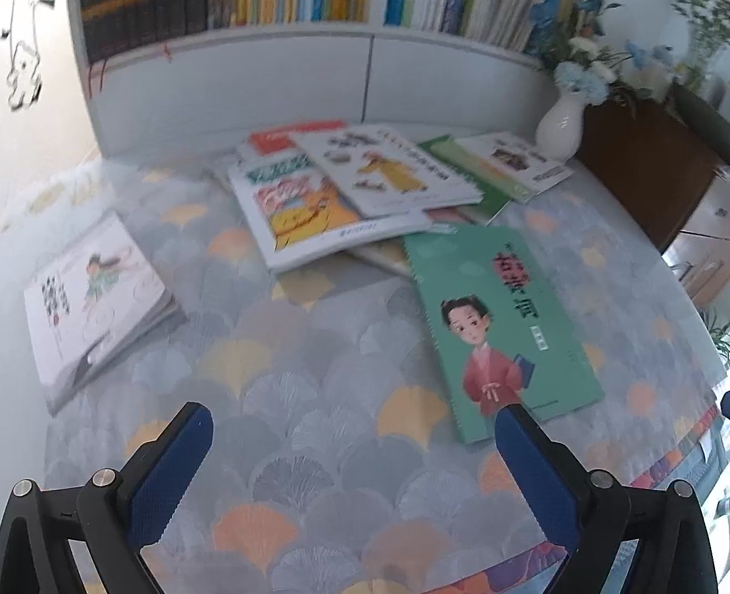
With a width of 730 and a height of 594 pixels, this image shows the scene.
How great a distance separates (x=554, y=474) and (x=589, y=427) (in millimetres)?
243

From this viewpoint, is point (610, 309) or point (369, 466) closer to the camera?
point (369, 466)

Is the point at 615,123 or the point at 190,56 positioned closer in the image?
the point at 190,56

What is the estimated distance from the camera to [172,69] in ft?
1.24

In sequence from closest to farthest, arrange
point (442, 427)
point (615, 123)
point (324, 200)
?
point (442, 427) < point (324, 200) < point (615, 123)

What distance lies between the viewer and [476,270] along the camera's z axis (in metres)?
0.32

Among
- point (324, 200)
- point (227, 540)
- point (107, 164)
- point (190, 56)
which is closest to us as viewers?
point (227, 540)

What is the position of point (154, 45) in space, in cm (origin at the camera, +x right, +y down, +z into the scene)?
(-31.2, -38.7, 33.3)

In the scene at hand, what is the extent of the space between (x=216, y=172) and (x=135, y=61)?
0.26 m

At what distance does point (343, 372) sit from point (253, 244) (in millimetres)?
160

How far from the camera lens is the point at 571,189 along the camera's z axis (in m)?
0.51

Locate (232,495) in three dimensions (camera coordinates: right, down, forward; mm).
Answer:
(-86, 130, 184)

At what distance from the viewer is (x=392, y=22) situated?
0.45 metres

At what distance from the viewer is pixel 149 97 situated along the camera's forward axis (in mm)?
395

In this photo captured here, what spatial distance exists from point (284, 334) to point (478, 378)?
158 millimetres

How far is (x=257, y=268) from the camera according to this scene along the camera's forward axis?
304mm

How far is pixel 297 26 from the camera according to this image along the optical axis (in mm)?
395

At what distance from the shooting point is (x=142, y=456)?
68 millimetres

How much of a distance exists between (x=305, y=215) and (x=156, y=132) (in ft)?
1.26

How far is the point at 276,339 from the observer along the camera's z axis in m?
0.26

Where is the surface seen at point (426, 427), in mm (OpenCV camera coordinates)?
(46, 95, 232)

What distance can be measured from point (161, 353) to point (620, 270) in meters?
0.56

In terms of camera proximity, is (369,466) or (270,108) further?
(270,108)
